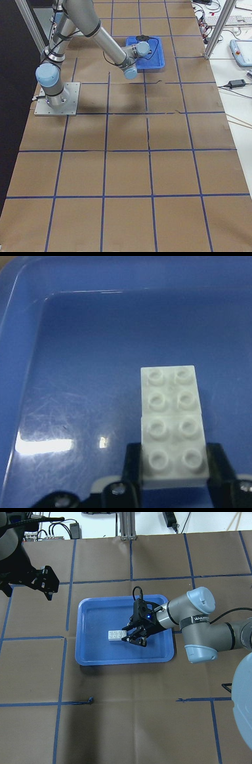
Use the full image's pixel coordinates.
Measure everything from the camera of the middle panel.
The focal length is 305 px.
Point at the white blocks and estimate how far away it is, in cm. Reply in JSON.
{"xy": [171, 419], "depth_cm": 16.2}
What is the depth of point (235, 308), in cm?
24.0
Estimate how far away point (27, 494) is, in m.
0.157
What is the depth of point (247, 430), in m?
0.179
